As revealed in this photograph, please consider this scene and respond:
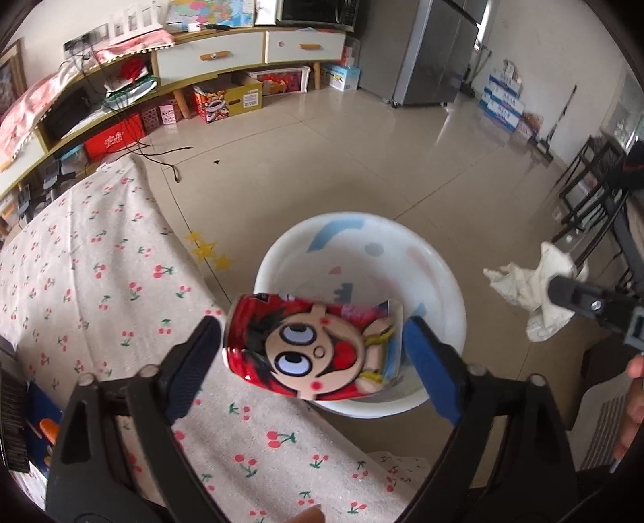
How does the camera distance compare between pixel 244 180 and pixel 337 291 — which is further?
pixel 244 180

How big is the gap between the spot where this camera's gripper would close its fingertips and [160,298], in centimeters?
11.9

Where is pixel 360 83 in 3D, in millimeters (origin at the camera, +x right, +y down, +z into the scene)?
(307, -1064, 1273)

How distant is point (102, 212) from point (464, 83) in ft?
11.549

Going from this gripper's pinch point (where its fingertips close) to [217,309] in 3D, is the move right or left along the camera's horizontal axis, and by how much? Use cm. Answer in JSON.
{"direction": "left", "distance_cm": 6.8}

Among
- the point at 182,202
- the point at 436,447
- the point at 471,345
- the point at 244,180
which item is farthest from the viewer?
the point at 244,180

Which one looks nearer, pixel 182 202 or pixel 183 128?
pixel 182 202

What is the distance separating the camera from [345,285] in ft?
1.105

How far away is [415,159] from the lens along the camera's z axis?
897 mm

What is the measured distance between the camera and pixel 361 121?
40.59 inches

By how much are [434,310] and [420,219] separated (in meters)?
0.533

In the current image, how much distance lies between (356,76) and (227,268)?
4.587ft

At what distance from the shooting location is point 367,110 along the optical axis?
3.708ft

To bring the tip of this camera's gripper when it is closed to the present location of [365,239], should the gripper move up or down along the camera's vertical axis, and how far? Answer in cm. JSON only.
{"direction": "up", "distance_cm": 5.0}

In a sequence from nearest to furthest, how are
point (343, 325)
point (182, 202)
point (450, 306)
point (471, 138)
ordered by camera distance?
1. point (343, 325)
2. point (450, 306)
3. point (182, 202)
4. point (471, 138)

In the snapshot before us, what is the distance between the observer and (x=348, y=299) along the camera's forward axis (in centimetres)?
36.1

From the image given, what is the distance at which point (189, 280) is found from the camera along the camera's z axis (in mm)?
175

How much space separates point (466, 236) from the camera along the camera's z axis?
0.689 metres

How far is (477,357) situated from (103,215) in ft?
2.480

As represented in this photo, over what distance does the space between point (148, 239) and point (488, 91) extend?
10.730 feet

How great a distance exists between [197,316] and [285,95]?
131.3cm

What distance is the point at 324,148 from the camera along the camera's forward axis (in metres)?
0.843

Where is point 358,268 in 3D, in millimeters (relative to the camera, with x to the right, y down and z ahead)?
(58, 20, 305)

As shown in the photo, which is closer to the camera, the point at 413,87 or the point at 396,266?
the point at 396,266

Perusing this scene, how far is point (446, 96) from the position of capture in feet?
4.524

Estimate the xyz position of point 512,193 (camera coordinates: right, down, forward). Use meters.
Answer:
(1.026, -0.306, 0.931)

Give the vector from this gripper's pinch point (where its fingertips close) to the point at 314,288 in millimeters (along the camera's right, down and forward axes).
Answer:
(4, 12, 200)
